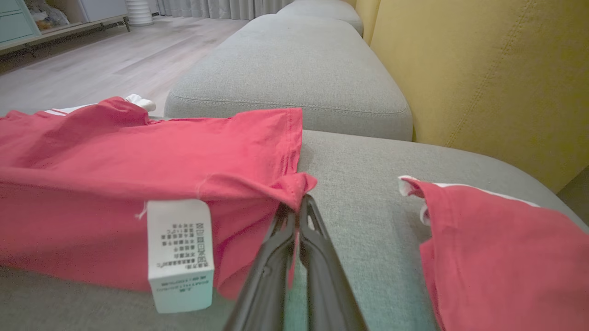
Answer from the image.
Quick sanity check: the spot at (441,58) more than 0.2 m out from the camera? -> yes
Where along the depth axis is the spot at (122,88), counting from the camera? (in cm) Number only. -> 125.7
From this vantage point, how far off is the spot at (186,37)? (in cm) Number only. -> 214.9
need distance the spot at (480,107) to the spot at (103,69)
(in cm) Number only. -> 202.6
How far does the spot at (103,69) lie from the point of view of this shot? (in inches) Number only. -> 57.5
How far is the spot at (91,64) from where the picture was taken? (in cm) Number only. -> 153.5
